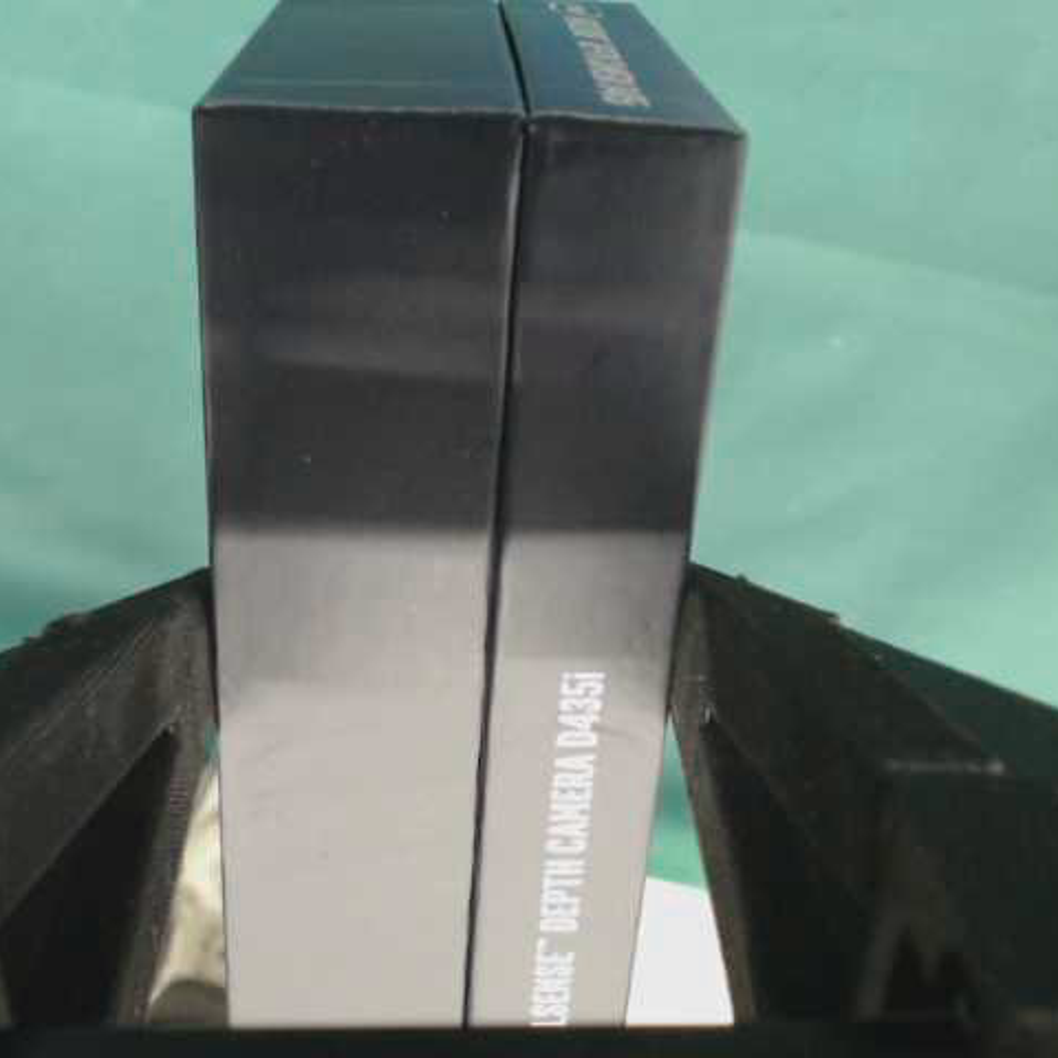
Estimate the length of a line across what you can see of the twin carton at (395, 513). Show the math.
True size ≈ 4.4 cm
Edges: (210, 513), (693, 513)
Size in pixels = 693 - 210 = 483 px
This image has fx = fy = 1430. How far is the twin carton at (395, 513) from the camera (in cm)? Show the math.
Distance from the camera = focal length · true size / size in pixels = 1430 · 4.4 / 483 = 13.0 cm
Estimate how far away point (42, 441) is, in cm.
50.7
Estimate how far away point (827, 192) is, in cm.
45.8
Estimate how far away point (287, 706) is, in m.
0.14
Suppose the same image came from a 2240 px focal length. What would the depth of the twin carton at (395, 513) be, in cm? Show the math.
Distance from the camera = focal length · true size / size in pixels = 2240 · 4.4 / 483 = 20.4 cm
